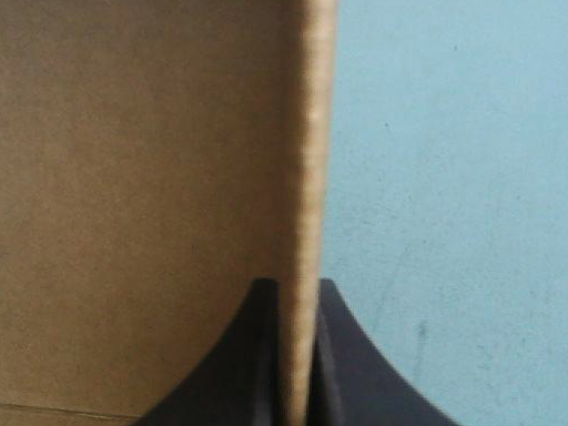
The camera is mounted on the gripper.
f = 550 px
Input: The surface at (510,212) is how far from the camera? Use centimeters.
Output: 39.4 centimeters.
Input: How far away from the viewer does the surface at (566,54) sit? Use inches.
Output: 16.8 inches.
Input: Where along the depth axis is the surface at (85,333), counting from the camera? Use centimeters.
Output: 18.9 centimeters.
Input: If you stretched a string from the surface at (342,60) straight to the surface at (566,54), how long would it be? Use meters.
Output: 0.179 meters.
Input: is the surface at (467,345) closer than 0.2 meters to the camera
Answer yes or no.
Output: No.
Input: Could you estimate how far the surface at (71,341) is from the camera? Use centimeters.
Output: 19.0 centimeters.
